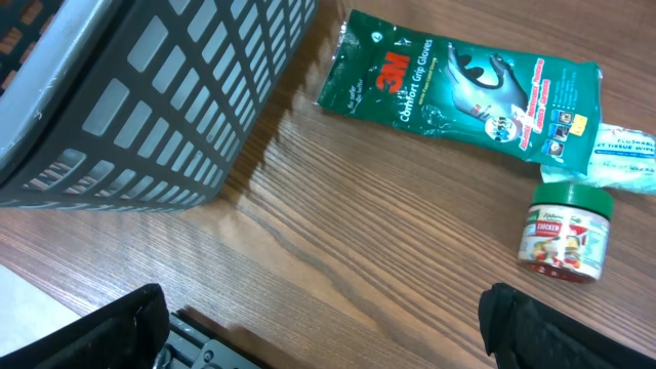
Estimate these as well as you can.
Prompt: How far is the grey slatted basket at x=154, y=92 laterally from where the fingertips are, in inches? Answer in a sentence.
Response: Lining my fingers up with the grey slatted basket at x=154, y=92 takes a sideways move of 3.7 inches to the left.

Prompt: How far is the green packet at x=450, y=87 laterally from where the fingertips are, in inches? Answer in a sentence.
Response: Lining my fingers up with the green packet at x=450, y=87 takes a sideways move of 5.5 inches to the right.

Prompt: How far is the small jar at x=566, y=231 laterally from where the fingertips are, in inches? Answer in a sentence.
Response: Lining my fingers up with the small jar at x=566, y=231 takes a sideways move of 8.6 inches to the right.

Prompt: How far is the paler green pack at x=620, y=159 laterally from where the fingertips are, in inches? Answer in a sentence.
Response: Lining my fingers up with the paler green pack at x=620, y=159 takes a sideways move of 11.8 inches to the right.

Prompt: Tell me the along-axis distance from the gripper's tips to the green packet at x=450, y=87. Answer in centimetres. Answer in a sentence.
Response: Only counting the approach direction, the green packet at x=450, y=87 is forward of the fingertip plane by 32.1 centimetres.

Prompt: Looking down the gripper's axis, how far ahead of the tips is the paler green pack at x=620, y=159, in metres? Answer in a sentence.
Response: The approach-axis offset between the TCP and the paler green pack at x=620, y=159 is 0.246 metres.

